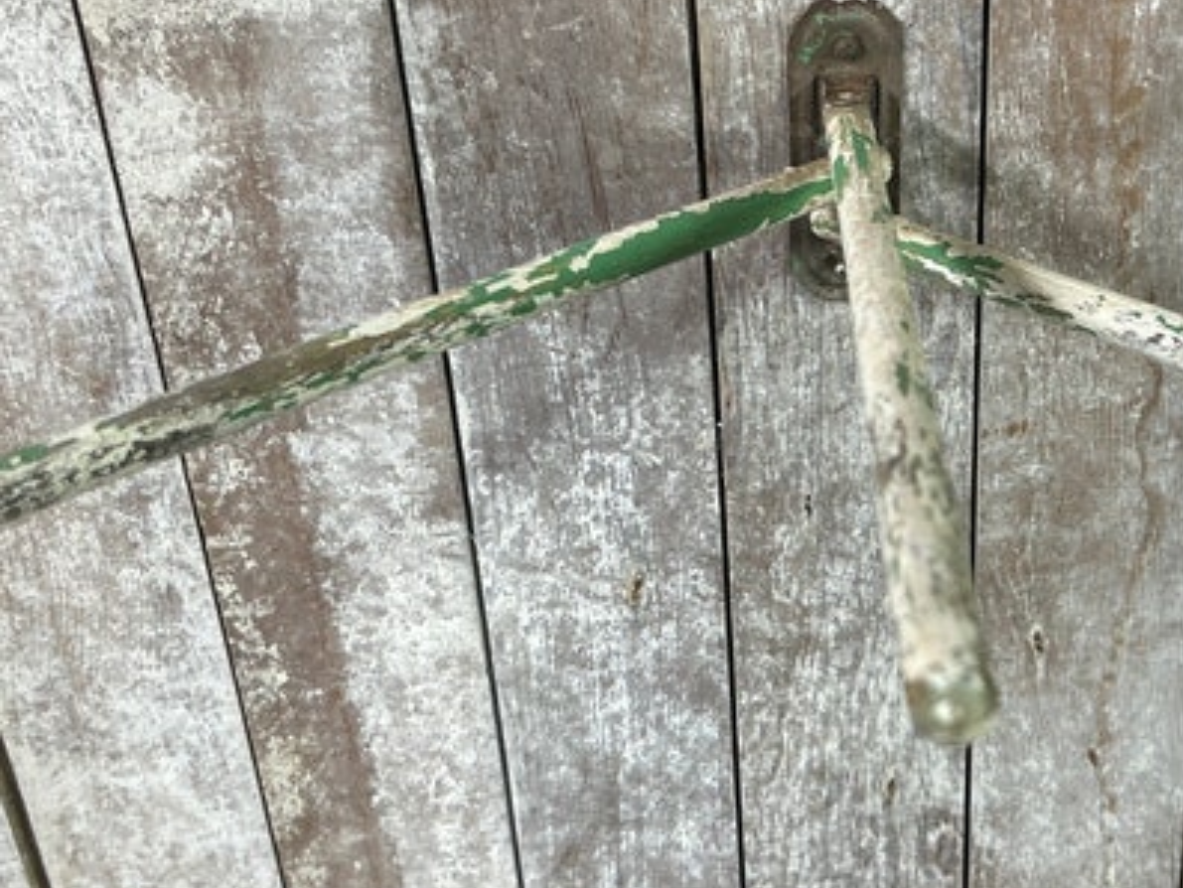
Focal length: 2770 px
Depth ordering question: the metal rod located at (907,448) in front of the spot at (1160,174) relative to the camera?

Yes.

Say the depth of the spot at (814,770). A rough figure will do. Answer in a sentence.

In this image, the depth of the spot at (814,770) is roughly 124 cm.

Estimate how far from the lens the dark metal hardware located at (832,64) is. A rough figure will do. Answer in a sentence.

From the look of it, the dark metal hardware located at (832,64) is 109 cm from the camera.

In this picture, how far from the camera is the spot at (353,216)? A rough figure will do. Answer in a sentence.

The estimated depth of the spot at (353,216) from the camera is 110 cm.

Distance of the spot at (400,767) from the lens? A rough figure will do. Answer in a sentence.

The z-distance from the camera to the spot at (400,767) is 122 cm.

